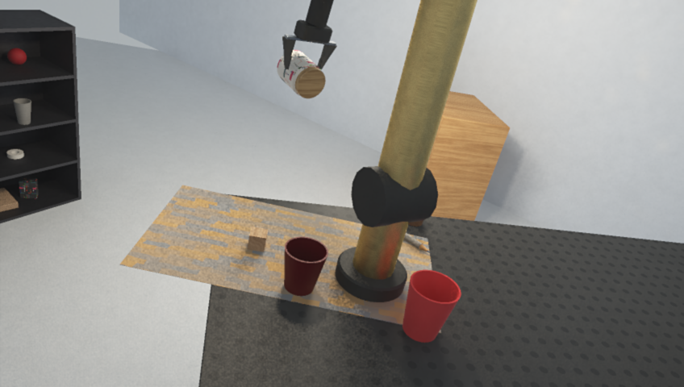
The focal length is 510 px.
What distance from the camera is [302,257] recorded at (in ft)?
3.194

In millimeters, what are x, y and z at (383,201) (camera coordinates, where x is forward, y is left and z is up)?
(867, -71, -13)

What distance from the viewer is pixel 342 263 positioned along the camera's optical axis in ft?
3.282

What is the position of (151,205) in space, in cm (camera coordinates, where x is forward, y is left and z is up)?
(270.9, 101.2, -6.2)

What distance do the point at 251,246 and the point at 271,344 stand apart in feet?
0.845

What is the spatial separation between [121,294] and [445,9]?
1.842 metres

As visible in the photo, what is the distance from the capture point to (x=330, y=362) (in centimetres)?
81.8

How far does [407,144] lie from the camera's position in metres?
0.849

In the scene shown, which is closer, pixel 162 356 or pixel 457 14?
pixel 457 14

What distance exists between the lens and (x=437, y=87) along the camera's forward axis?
2.643 feet

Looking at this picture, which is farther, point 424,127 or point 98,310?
point 98,310

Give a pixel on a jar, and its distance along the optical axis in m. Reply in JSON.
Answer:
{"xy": [302, 75], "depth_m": 1.149}

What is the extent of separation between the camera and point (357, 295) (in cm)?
96.5

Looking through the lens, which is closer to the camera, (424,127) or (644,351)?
(424,127)

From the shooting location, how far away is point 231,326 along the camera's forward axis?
2.758ft

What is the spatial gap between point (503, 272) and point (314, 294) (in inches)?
18.41

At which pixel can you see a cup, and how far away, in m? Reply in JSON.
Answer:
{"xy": [300, 271], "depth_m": 0.905}

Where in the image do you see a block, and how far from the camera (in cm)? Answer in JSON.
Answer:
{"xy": [257, 239], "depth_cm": 102.3}

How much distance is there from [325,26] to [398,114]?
0.409m

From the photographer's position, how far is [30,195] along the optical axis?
250.8cm
